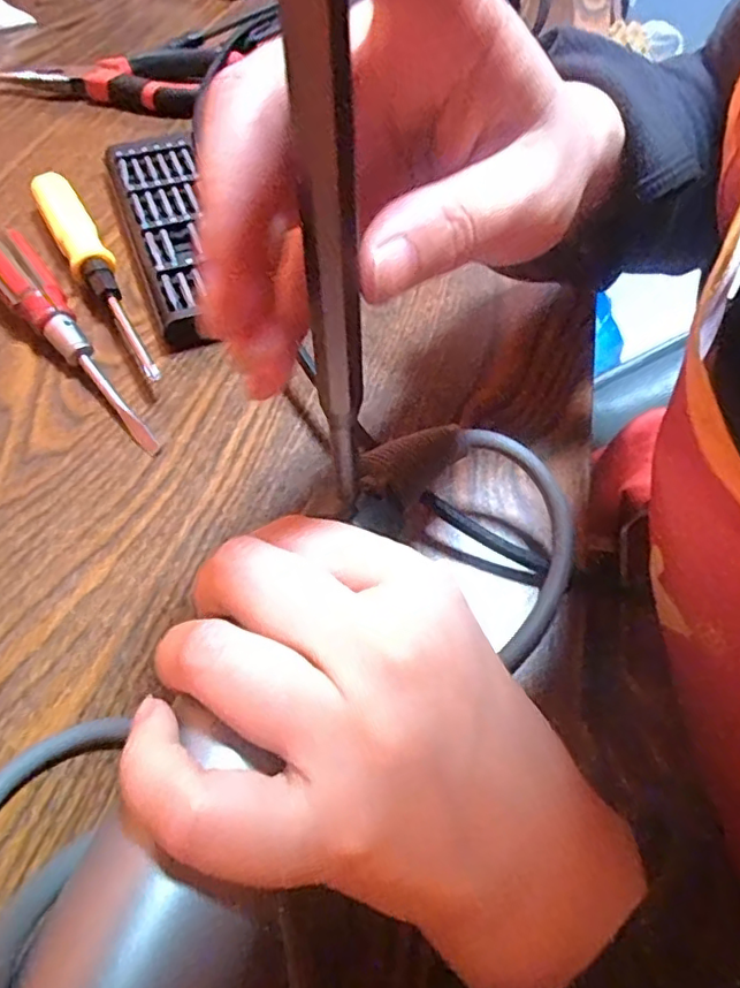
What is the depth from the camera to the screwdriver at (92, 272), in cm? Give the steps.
Edges: (40, 173), (160, 378)
Real span across the line of sight ≈ 11.2 cm
Span in the image = √((160 - 40)² + (378 - 173)²) = 238 px
Focal length ≈ 670 px
Distance from the camera = focal length × real span / span in the image = 670 × 11.2 / 238 = 31.5 cm
